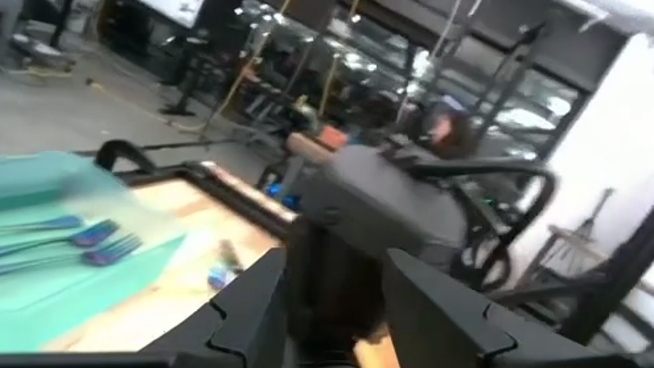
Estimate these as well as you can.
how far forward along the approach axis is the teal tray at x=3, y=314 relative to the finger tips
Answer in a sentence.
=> Projected onto the approach axis, the distance from the fingertips to the teal tray comes to 128 mm.
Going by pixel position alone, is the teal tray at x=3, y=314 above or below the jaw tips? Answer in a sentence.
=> In the picture, the teal tray at x=3, y=314 is below the jaw tips.
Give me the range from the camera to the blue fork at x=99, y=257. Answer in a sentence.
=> The camera depth at the blue fork at x=99, y=257 is 462 mm.
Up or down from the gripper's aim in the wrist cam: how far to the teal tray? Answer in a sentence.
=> For the arm to point straight at the teal tray, its up/down shift in the gripper's own frame is 108 mm down.
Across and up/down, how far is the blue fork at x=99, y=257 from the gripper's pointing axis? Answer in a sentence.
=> To line the gripper up with the blue fork at x=99, y=257 in its own frame, it should move 224 mm left and 167 mm down.
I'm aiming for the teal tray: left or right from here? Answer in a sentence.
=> In this image, the teal tray sits on the gripper's left.
